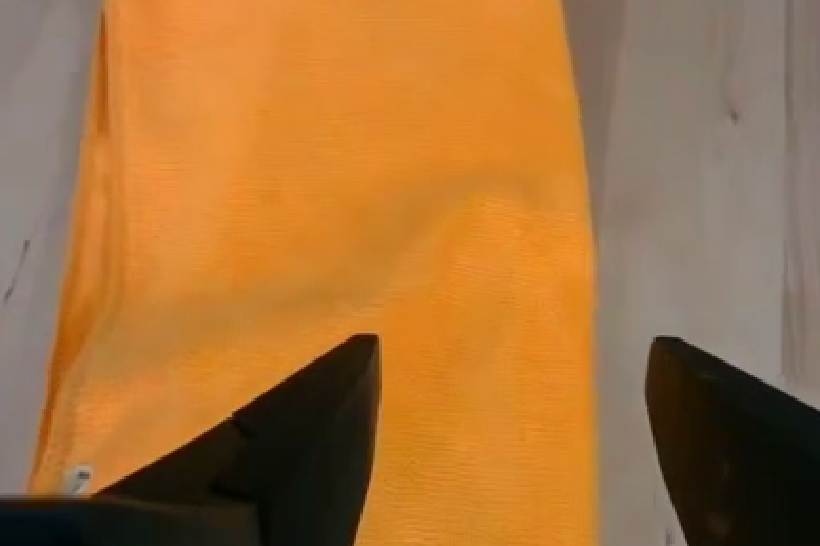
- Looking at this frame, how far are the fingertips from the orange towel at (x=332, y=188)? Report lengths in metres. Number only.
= 0.162
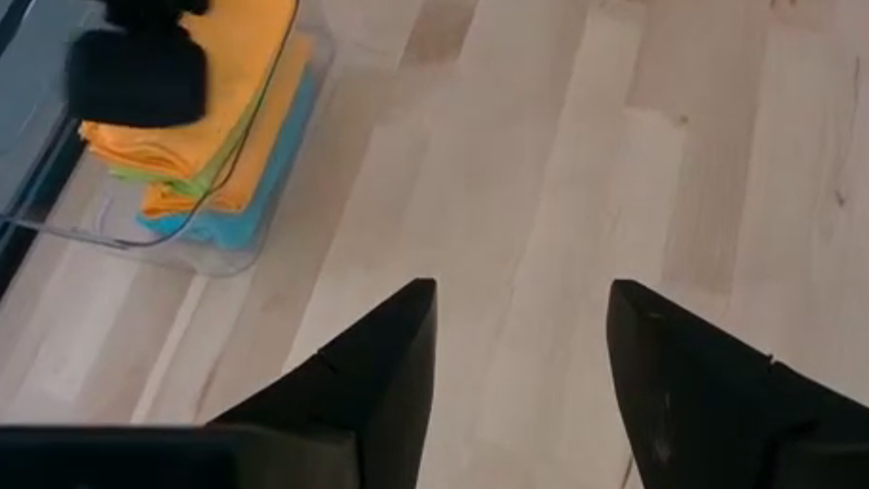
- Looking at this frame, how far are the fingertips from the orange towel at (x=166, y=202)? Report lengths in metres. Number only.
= 0.382
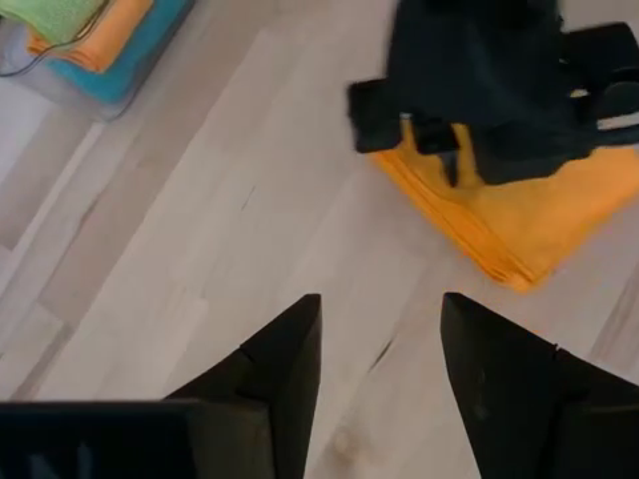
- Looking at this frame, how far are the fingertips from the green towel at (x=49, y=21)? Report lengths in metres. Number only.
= 0.359
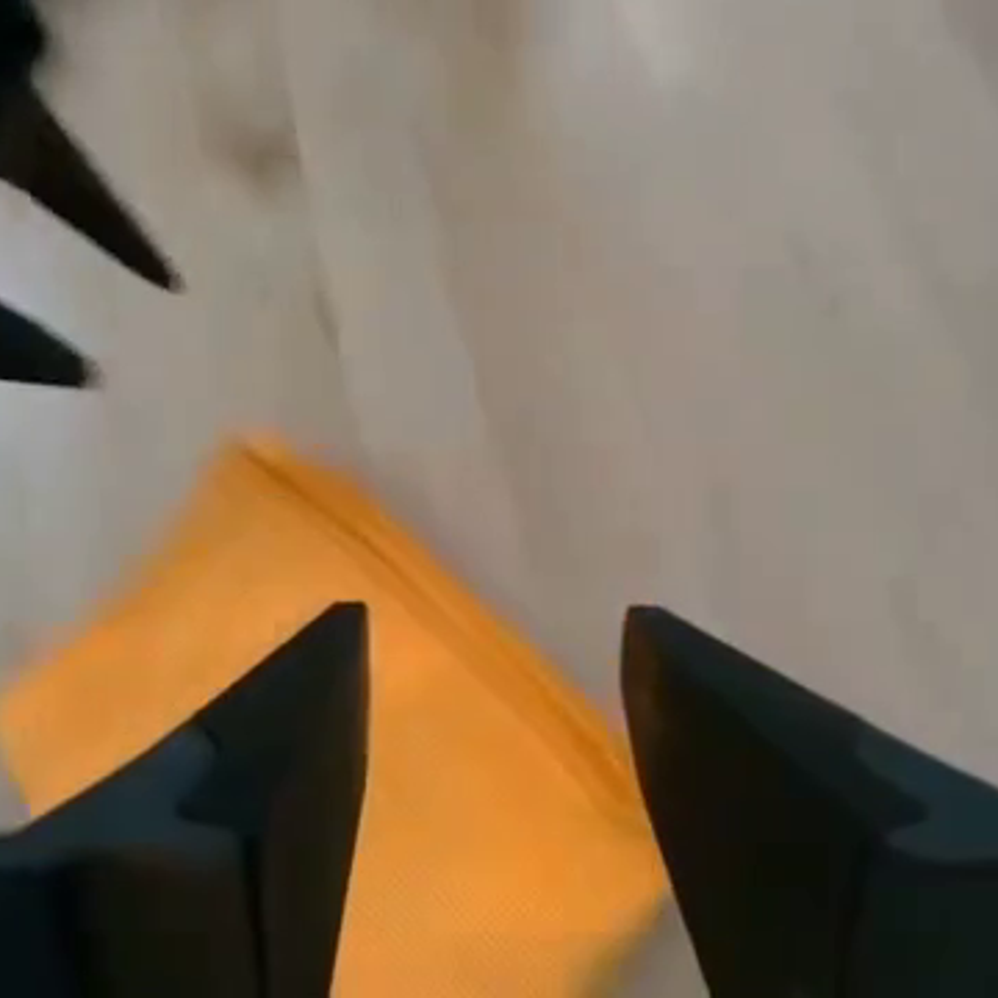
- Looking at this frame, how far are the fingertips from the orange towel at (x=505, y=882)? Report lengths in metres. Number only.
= 0.157
